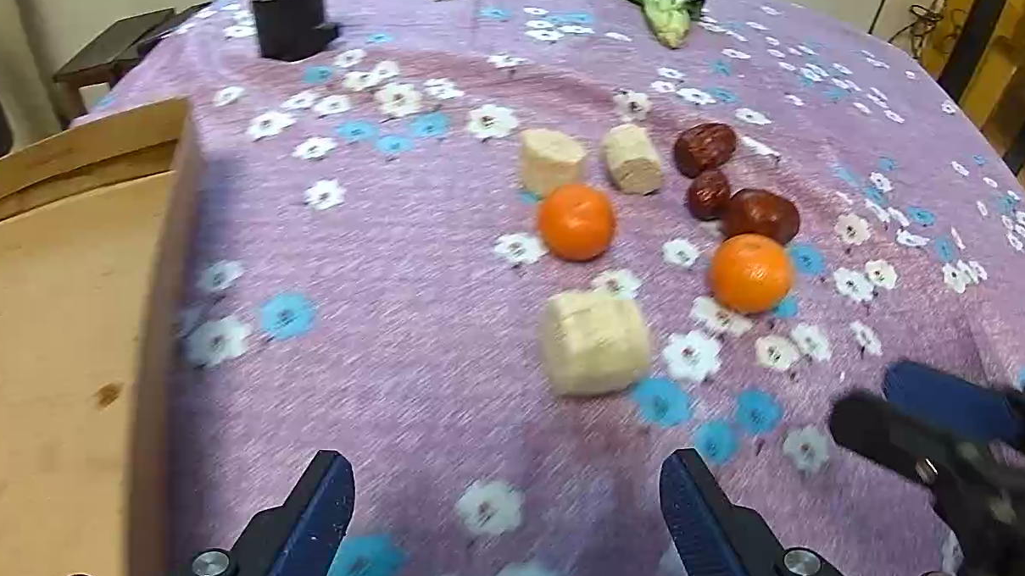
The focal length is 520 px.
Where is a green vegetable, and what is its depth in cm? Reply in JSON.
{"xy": [670, 11], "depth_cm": 39.1}
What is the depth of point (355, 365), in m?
0.184
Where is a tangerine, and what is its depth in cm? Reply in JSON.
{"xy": [576, 221], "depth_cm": 20.8}
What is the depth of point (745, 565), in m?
0.073
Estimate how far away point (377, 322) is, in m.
0.196
